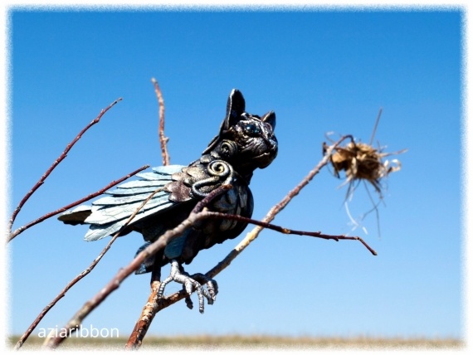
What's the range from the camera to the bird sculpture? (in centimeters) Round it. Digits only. 63
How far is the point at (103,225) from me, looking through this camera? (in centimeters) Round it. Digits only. 63
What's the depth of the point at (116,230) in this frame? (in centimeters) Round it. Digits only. 63
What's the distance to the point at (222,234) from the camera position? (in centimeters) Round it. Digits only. 66
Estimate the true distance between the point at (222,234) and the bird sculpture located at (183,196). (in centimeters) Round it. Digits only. 5
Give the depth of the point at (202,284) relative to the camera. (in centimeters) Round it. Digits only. 64
